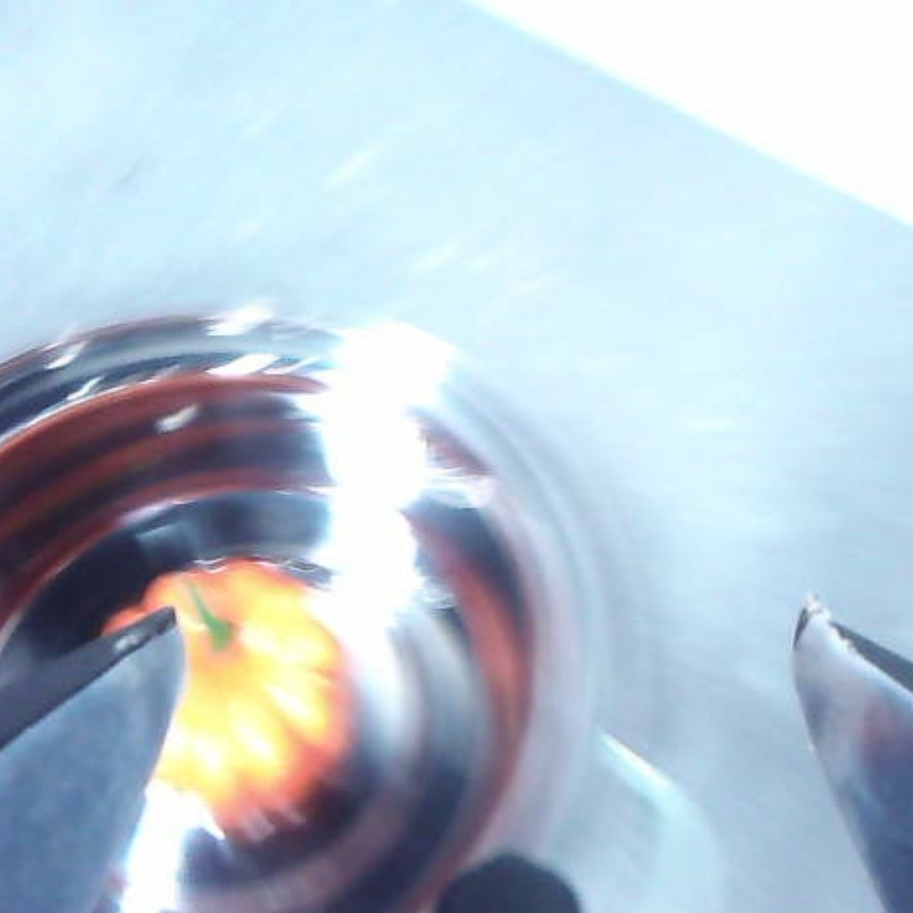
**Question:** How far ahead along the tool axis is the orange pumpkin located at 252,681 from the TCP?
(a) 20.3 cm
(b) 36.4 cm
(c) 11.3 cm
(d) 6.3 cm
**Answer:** (c)

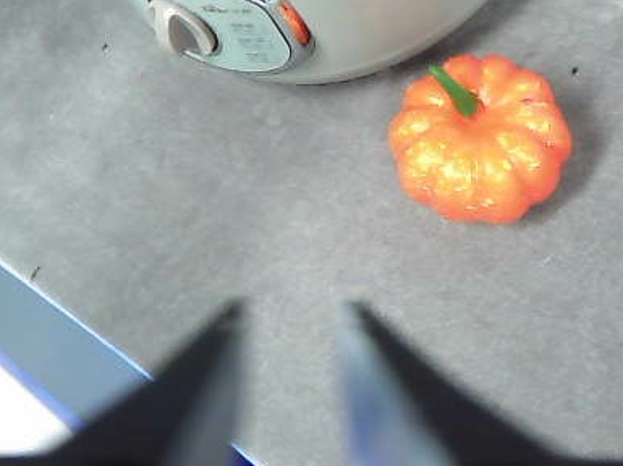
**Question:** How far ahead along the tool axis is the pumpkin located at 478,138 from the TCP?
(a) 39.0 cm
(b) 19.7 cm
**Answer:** (b)

